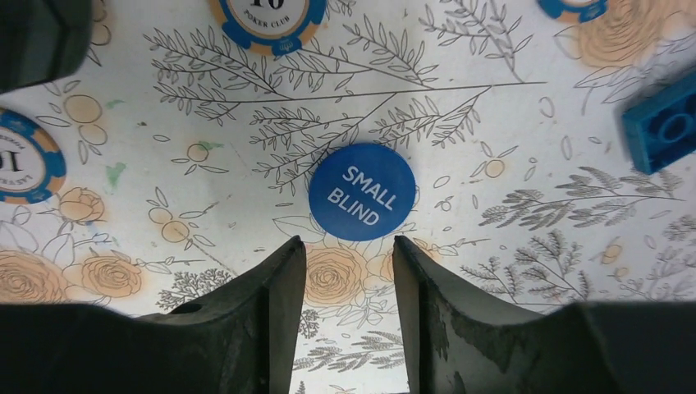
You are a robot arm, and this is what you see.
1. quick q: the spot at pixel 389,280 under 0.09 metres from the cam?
No
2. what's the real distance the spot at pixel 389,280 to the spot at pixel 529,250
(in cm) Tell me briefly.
Going straight from the spot at pixel 389,280 to the spot at pixel 529,250 covers 7.9 centimetres.
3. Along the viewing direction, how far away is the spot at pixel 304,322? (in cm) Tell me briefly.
Measured from the camera, the spot at pixel 304,322 is 20.0 centimetres away.
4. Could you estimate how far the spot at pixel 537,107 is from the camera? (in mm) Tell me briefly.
Relative to the camera, the spot at pixel 537,107 sits at a depth of 153 millimetres.
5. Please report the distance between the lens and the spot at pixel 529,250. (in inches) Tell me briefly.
The range from the camera to the spot at pixel 529,250 is 7.6 inches.
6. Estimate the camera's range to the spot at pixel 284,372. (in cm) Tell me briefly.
From where the picture was taken, the spot at pixel 284,372 is about 10.2 centimetres away.
